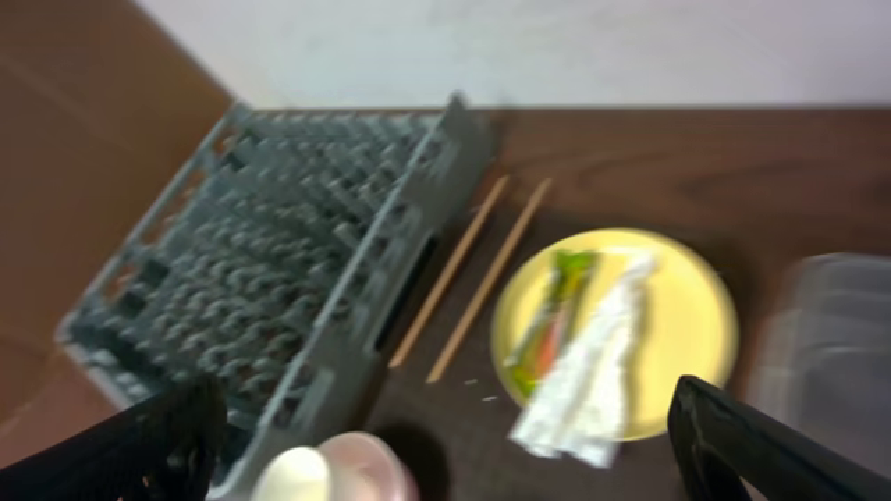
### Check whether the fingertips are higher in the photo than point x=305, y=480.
Yes.

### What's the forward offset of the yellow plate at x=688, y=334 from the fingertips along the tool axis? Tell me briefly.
About 22 cm.

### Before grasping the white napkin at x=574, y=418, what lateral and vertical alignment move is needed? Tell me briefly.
Roughly 10 cm to the right and 19 cm down.

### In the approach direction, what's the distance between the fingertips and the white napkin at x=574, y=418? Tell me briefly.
19 cm along the approach axis.

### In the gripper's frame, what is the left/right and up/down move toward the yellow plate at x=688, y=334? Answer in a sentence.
To line the gripper up with the yellow plate at x=688, y=334 in its own frame, it should move 19 cm to the right and 14 cm down.

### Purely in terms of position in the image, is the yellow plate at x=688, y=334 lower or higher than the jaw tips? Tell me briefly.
In the image, the yellow plate at x=688, y=334 appears higher than the jaw tips.

